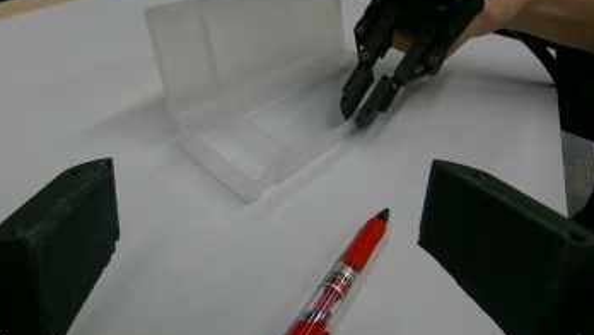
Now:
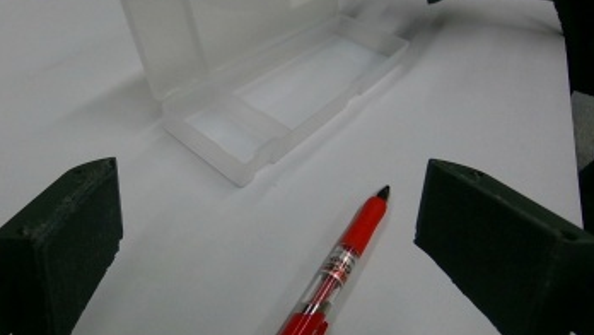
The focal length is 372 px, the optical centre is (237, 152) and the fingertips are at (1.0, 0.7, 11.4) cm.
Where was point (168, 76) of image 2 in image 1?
[185, 96]
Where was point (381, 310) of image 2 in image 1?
[380, 323]
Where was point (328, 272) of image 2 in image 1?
[330, 285]
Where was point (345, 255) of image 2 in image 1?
[346, 270]
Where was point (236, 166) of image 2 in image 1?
[245, 183]
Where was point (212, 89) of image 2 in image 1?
[225, 111]
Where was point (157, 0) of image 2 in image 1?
[181, 28]
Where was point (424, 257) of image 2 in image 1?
[426, 263]
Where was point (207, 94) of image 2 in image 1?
[220, 116]
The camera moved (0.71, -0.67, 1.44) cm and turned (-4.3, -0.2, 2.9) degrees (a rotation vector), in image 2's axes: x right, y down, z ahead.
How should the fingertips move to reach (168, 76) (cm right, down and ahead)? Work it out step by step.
In image 1: (185, 96)
Lens distortion: small
Without the rotation = (185, 96) rotated by (4.3, 0.2, -2.9) degrees = (182, 70)
Shift in x = 182 - 168 = 14 px
Pixels from centre = 182 - 237 = -55 px
Depth = (focal length * move right - pixels from centre * move ahead) / shift = (372 * 0.71 - (-55) * 1.44) / 14 = (264.12 - (-79.2)) / 14 = 343.32 / 14 = 24.5 cm
Right of the camera = (x - centre x) * depth / focal length = (168 - 237) * 24.5 / 372 = -4.5 cm
Down from the camera = (y - centre y) * depth / focal length = (76 - 152) * 24.5 / 372 = -5.0 cm
Offset = (right, down, depth) - fingertips = (-4.5, -5.0, 24.5) - (1.0, 0.7, 11.4) = (-5.5, -5.7, 13.1) cm
Between the fingers? no
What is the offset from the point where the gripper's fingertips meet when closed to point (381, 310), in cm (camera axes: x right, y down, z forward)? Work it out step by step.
In image 1: (380, 323)
Lens distortion: small
Without the rotation = (380, 323) rotated by (4.3, 0.2, -2.9) degrees = (385, 283)
Shift in y = 283 - 310 = -27 px
Pixels from centre = 283 - 152 = 131 px
Depth = (focal length * move down - pixels from centre * move ahead) / shift = (372 * (-0.67) - 131 * 1.44) / (-27) = (-249.24 - 188.64) / (-27) = -437.88 / (-27) = 16.2 cm
Right of the camera = (x - centre x) * depth / focal length = (381 - 237) * 16.2 / 372 = 6.3 cm
Down from the camera = (y - centre y) * depth / focal length = (310 - 152) * 16.2 / 372 = 6.9 cm
Offset = (right, down, depth) - fingertips = (6.3, 6.9, 16.2) - (1.0, 0.7, 11.4) = (5.3, 6.2, 4.8) cm
Between the fingers? no
